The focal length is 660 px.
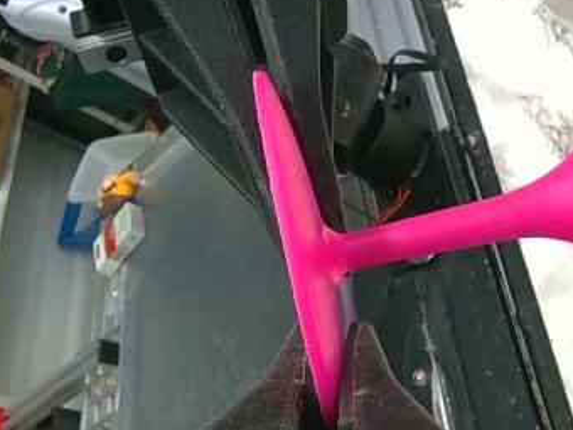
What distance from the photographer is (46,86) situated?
2510 mm

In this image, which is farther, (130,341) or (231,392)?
(130,341)

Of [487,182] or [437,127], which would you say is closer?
[487,182]

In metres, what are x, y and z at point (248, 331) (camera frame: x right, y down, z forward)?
(-0.036, 0.113, 0.646)

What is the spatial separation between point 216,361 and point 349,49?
35.1cm

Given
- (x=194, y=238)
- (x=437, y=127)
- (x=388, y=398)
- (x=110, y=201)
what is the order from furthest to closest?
1. (x=110, y=201)
2. (x=194, y=238)
3. (x=437, y=127)
4. (x=388, y=398)

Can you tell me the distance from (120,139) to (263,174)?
8.237 feet

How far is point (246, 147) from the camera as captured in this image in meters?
0.151

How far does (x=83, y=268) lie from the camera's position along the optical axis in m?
2.904

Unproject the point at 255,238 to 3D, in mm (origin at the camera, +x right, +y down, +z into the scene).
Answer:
(-31, 25, 696)

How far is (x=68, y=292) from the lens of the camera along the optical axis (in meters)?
2.776

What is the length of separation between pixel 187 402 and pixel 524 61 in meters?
0.459

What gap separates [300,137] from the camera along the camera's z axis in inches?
5.70

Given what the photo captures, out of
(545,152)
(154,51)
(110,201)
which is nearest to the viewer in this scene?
(154,51)

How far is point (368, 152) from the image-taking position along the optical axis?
0.507 m

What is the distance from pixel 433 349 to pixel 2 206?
2.164 metres

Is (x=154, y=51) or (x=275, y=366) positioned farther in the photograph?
(x=154, y=51)

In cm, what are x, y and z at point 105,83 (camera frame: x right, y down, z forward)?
(-60.9, -44.5, 235.8)

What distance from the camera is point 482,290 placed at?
45.2cm

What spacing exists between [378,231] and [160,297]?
705mm

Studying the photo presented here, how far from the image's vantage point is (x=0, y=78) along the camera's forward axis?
2.558 metres

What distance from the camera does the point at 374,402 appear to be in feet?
0.300

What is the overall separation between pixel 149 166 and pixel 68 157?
2329mm
